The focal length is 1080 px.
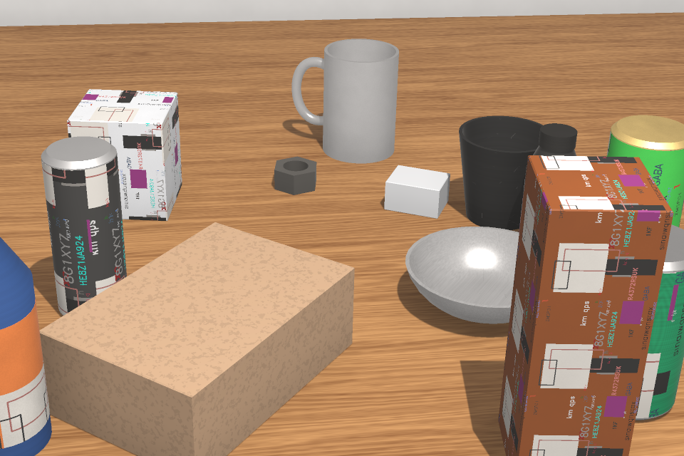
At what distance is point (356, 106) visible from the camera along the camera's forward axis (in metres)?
1.06

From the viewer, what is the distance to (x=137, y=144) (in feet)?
3.07

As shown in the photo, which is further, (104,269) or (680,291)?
(104,269)

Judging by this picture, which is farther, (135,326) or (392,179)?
(392,179)

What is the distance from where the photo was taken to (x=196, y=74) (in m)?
1.31

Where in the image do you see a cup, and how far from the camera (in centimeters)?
(495, 168), 93.1 centimeters

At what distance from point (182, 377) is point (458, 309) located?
0.779 ft

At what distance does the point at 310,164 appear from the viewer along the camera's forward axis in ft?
3.39

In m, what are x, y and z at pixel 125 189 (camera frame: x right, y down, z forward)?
(-0.191, -0.034, 0.955)

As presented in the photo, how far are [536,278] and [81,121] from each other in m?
0.48

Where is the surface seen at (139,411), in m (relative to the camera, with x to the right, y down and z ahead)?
(-0.124, 0.112, 0.665)

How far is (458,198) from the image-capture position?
3.358 feet

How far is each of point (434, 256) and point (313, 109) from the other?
0.39 metres

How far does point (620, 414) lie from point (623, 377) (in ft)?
0.09

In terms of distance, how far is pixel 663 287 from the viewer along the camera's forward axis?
2.215ft

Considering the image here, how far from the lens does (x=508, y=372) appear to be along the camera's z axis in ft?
2.26

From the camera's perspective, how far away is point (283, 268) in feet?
2.52

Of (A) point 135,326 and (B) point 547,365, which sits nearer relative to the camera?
(B) point 547,365
